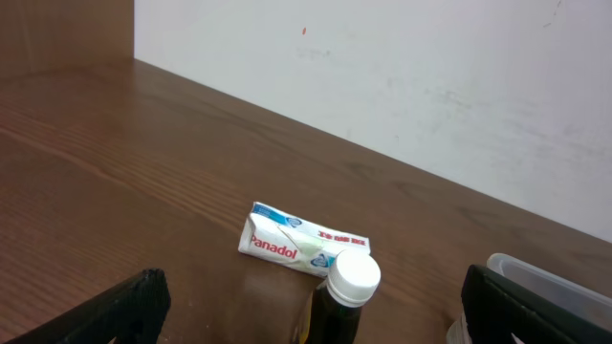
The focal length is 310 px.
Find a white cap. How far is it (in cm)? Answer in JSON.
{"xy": [354, 277], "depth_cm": 18.3}
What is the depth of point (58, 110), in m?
0.440
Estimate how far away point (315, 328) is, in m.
0.200
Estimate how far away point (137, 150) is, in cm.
41.2
